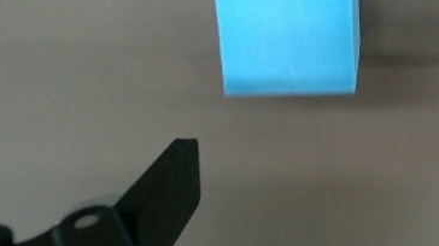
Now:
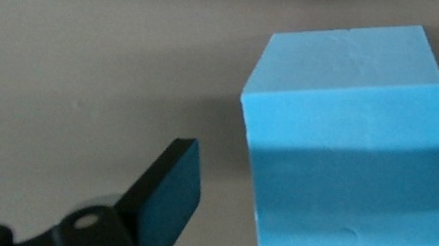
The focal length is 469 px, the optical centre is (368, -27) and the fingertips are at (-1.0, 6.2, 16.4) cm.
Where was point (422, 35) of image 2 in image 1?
out of view
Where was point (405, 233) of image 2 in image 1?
[326, 73]
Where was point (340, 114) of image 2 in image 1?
out of view
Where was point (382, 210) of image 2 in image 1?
[310, 54]
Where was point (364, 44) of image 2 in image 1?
out of view
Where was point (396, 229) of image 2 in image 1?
[319, 70]
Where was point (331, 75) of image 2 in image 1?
out of view
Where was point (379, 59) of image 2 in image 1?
out of view
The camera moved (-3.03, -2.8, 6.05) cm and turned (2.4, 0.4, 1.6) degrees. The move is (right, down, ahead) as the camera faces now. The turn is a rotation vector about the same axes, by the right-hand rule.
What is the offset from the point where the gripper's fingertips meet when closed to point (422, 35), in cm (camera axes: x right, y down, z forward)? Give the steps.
Match in image 1: out of view, so can't triangulate
Estimated depth ≈ 18.8 cm
Right of the camera = (x - centre x) × depth / focal length = (422 - 368) × 18.8 / 469 = 2.2 cm
Down from the camera = (y - centre y) × depth / focal length = (35 - (-27)) × 18.8 / 469 = 2.5 cm
Offset = (right, down, depth) - fingertips = (2.2, 2.5, 18.8) - (-1.0, 6.2, 16.4) = (3.2, -3.7, 2.4) cm
Between the fingers? no
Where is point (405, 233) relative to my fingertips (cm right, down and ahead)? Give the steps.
Match in image 1: (326, 73)
Lens distortion: small
Corrected for the turn = (326, 73) rotated by (-2.4, -0.4, -1.6) degrees = (325, 95)
Shift in y = 95 - 233 = -138 px
Pixels from centre = 95 - (-27) = 122 px
Depth = (focal length × move down - pixels from centre × move ahead) / shift = (469 × (-2.8) - 122 × 6.05) / (-138) = (-1313.2 - 738.1) / (-138) = -2051.3 / (-138) = 14.9 cm
Right of the camera = (x - centre x) × depth / focal length = (405 - 368) × 14.9 / 469 = 1.2 cm
Down from the camera = (y - centre y) × depth / focal length = (233 - (-27)) × 14.9 / 469 = 8.3 cm
Offset = (right, down, depth) - fingertips = (1.2, 8.3, 14.9) - (-1.0, 6.2, 16.4) = (2.2, 2.1, -1.5) cm
Between the fingers? no
